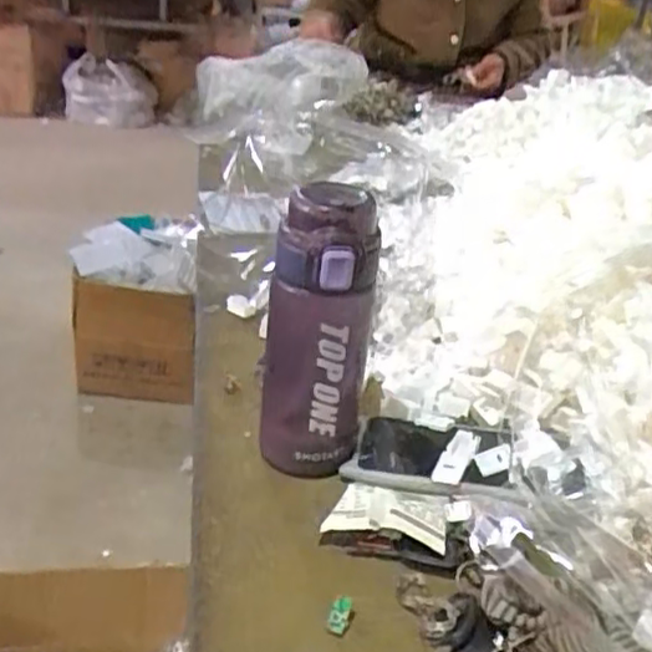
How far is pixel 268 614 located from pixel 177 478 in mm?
1124

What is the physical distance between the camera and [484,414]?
619 millimetres

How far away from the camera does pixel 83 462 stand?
5.158ft

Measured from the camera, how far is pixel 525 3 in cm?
173.9

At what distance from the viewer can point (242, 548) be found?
19.43 inches

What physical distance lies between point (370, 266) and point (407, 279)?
19.3 cm

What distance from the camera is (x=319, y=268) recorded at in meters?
0.473

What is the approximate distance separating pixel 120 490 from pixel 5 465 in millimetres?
251

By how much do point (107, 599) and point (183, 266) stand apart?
33.32 inches

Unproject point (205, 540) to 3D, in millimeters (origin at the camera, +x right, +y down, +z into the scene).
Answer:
(-77, 138, 496)

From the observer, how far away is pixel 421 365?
665mm

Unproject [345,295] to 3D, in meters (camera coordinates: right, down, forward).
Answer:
(0.012, -0.020, 0.495)

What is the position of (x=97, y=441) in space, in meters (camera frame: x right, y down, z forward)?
(-0.490, 0.247, 1.653)

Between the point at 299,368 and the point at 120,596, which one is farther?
the point at 120,596

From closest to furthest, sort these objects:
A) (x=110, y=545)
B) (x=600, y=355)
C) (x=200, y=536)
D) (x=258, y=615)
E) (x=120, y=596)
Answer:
1. (x=258, y=615)
2. (x=200, y=536)
3. (x=600, y=355)
4. (x=120, y=596)
5. (x=110, y=545)

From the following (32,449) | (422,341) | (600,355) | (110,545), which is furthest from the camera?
(32,449)

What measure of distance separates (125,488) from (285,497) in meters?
1.077

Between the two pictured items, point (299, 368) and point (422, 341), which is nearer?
point (299, 368)

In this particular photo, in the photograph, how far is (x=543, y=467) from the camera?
54.8 cm

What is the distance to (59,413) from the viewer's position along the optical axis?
1710mm

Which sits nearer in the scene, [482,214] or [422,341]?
[422,341]

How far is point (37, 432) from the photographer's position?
1645mm

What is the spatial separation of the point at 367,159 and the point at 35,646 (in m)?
0.770
